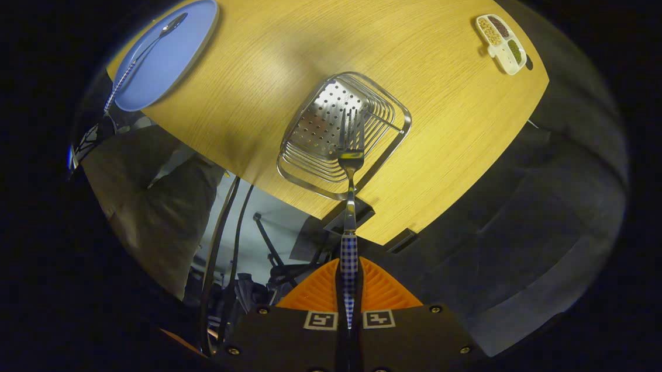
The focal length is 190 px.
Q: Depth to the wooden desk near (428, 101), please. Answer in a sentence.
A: Measured from the camera, the wooden desk near (428, 101) is 21.8 cm away.
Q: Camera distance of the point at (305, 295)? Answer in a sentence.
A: The estimated depth of the point at (305, 295) from the camera is 8.7 cm.
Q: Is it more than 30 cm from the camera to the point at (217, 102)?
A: no
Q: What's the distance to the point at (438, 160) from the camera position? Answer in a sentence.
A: The point at (438, 160) sits 28.3 cm from the camera.
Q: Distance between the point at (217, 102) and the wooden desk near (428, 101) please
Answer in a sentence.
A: The actual distance between the point at (217, 102) and the wooden desk near (428, 101) is close to 28.1 cm.
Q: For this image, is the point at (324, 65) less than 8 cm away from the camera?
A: no
